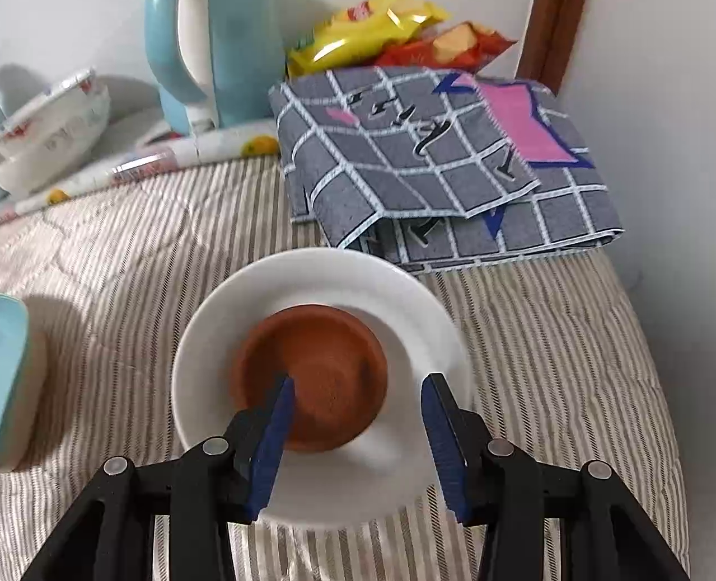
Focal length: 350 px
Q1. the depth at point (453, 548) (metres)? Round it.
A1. ~0.14 metres.

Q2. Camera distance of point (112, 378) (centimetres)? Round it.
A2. ~18 centimetres.

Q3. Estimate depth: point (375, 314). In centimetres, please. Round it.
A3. ~16 centimetres.

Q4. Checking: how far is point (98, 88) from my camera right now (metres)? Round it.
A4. ~0.28 metres.

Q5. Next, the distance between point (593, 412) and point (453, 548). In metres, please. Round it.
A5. ~0.12 metres.

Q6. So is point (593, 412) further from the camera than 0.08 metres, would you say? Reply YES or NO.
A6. YES.

